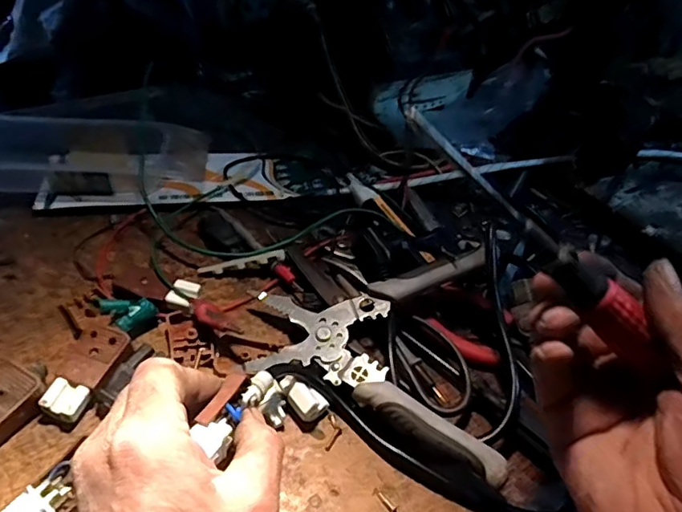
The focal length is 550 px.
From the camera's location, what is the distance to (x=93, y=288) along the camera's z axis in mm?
401

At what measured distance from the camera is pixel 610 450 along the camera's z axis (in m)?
0.243

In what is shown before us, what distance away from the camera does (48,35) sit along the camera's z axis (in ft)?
4.775

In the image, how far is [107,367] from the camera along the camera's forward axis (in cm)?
33.7

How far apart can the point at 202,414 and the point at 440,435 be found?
0.450 ft

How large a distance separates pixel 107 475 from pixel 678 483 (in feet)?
0.746

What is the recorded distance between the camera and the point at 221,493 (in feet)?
0.777

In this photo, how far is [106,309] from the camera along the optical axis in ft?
1.174

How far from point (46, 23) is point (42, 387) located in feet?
4.776

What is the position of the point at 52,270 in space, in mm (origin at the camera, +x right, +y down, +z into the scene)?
(-216, 11, 413)

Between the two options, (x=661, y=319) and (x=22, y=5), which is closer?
(x=661, y=319)

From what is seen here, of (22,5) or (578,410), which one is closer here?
(578,410)

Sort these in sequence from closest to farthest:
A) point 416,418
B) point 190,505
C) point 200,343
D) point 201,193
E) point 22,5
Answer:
point 190,505 → point 416,418 → point 200,343 → point 201,193 → point 22,5

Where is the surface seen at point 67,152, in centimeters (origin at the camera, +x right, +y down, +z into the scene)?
(-25.3, -9.6, 51.0)

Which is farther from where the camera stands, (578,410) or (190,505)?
(578,410)

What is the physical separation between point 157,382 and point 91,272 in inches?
7.91

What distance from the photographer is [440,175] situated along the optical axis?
0.514m

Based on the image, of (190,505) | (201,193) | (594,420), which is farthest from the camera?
(201,193)

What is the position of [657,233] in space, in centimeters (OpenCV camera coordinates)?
(27.5, -1.9, 47.9)

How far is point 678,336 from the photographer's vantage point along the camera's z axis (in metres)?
0.224

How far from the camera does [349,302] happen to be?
38.5 centimetres

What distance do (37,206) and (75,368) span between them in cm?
18.2

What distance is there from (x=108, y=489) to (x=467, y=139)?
0.457 metres
